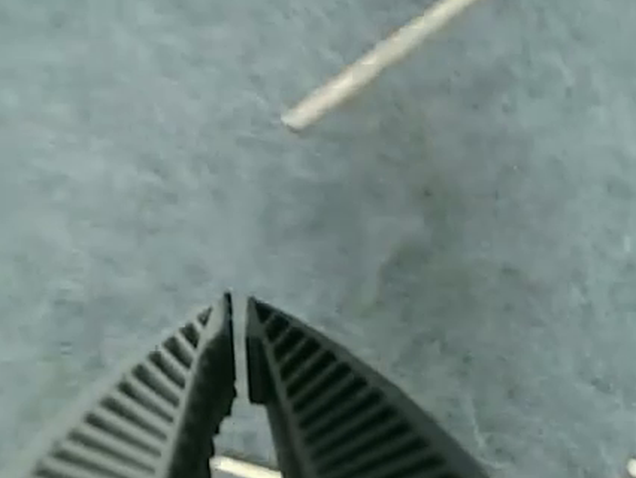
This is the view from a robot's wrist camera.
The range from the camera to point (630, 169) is 28.8 cm.
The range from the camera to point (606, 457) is 25.8 cm.
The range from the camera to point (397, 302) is 26.6 cm.
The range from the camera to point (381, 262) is 26.9 cm.
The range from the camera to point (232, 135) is 27.8 cm.
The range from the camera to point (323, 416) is 9.6 cm.
